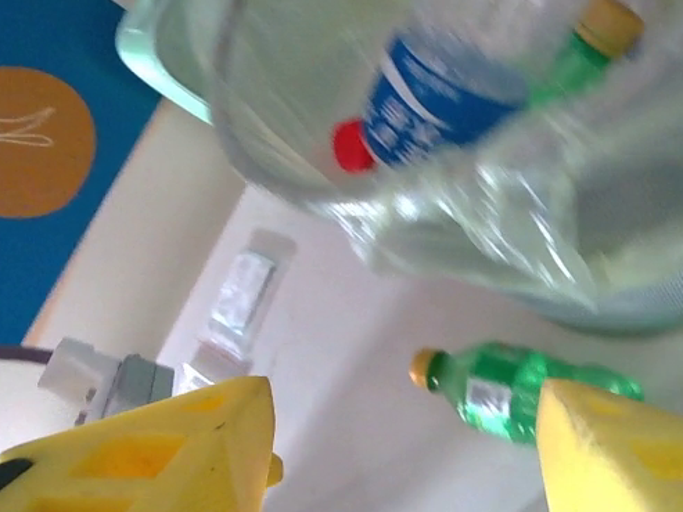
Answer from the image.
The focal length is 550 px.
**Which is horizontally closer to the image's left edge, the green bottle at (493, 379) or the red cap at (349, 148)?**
the red cap

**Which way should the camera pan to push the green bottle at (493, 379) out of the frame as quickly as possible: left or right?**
left

